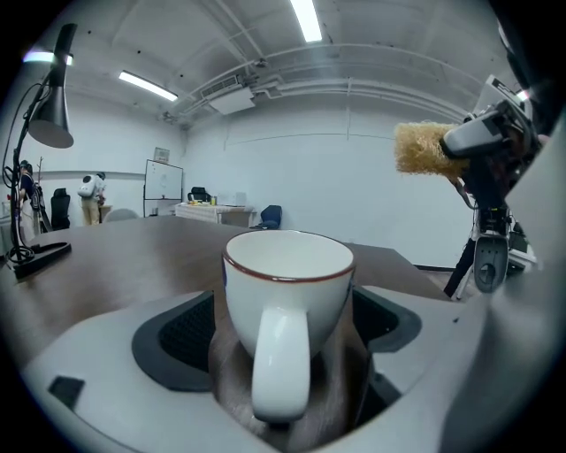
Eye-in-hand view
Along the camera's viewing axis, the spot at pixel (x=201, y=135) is 2860 millimeters out.
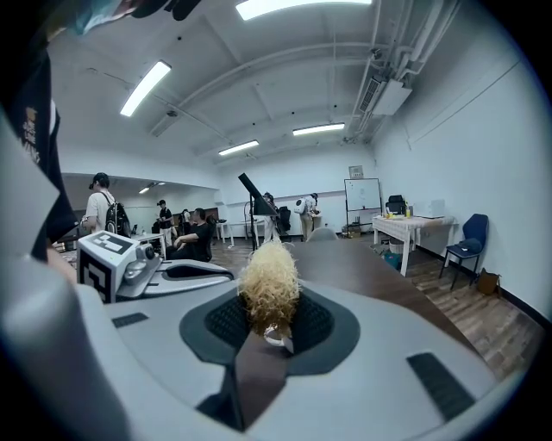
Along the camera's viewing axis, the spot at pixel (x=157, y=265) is 137 millimeters out.
